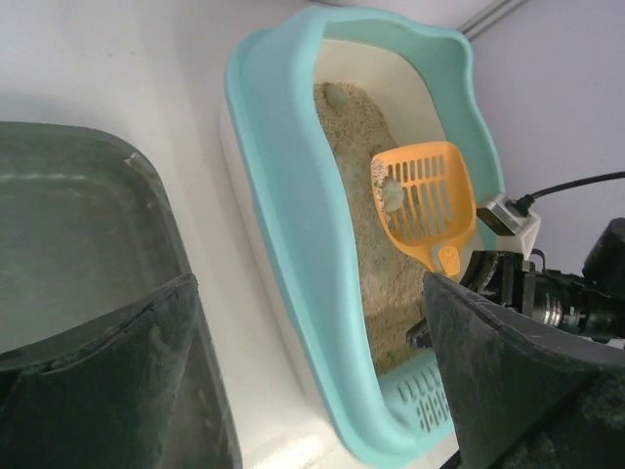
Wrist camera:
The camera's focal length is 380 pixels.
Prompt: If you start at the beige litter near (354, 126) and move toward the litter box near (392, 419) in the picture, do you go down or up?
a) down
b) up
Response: a

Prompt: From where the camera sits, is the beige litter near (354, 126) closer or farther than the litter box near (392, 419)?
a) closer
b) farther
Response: b

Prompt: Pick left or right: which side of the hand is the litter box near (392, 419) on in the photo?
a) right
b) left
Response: a

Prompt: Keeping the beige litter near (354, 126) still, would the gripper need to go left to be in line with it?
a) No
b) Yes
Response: a

